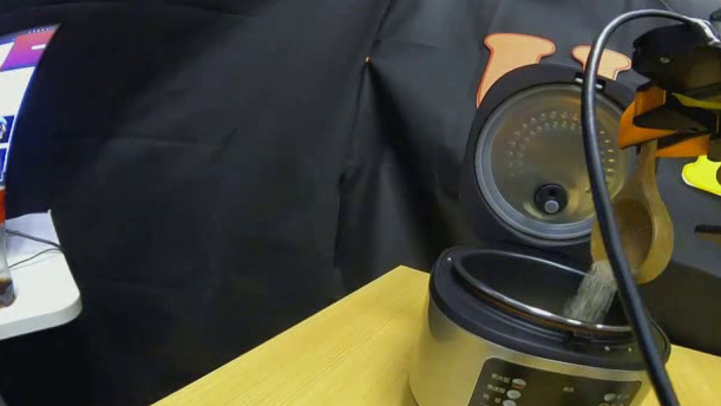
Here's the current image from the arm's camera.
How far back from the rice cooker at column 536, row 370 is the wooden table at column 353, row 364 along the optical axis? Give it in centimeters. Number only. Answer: 17
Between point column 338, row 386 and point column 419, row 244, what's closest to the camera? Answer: point column 338, row 386
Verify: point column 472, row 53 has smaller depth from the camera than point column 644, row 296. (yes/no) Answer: No
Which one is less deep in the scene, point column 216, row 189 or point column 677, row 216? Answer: point column 677, row 216
